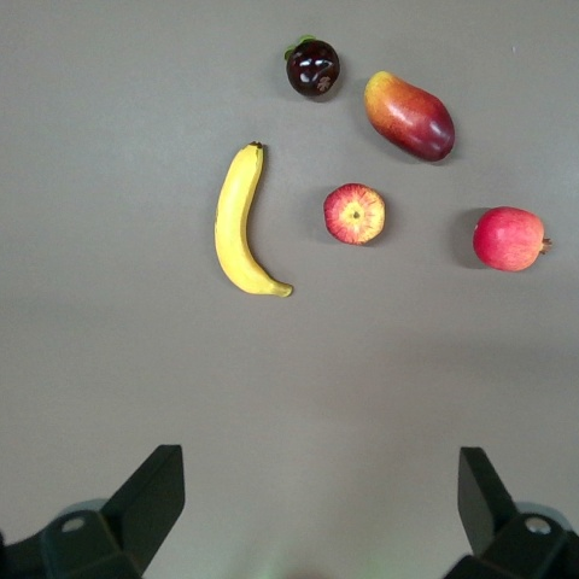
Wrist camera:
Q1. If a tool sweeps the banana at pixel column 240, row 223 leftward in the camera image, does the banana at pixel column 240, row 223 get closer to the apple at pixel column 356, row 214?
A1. No

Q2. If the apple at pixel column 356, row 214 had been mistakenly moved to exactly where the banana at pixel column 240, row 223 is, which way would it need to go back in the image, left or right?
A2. Right

